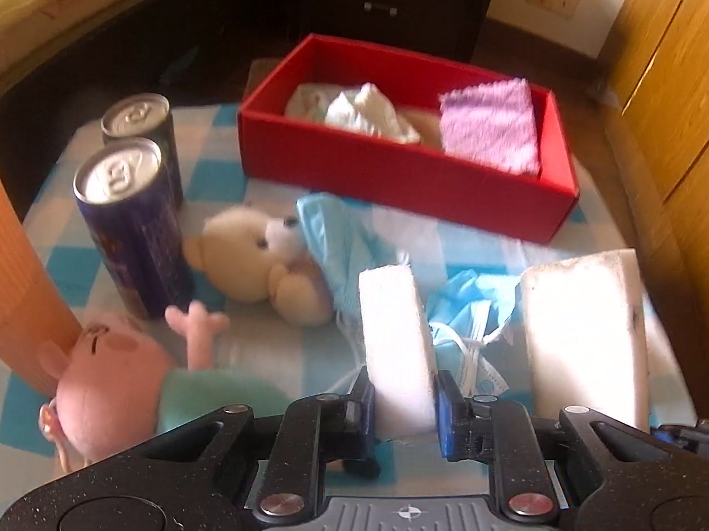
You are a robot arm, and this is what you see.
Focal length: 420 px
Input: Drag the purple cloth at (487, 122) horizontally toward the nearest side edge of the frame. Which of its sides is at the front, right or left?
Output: Right
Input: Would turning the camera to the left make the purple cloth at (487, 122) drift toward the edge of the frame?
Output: Yes
